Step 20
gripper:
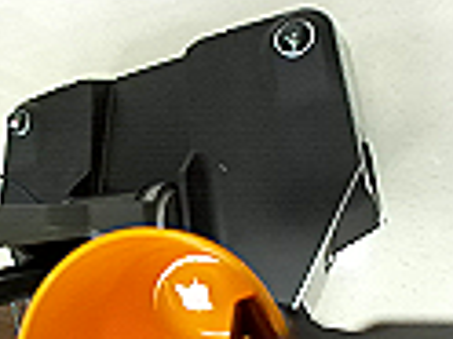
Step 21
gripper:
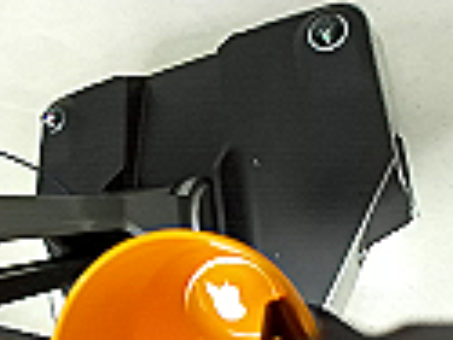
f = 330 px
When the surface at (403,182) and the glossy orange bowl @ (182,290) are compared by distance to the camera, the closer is the glossy orange bowl @ (182,290).
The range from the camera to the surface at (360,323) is 67.9 cm.
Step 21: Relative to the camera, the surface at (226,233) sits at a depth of 42.2 cm.
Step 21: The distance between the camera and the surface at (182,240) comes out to 14.2 cm.
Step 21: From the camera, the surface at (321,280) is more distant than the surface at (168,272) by 22.8 cm.
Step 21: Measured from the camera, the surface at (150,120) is 61.6 cm away.
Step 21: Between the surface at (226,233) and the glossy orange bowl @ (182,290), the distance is 25.5 cm.
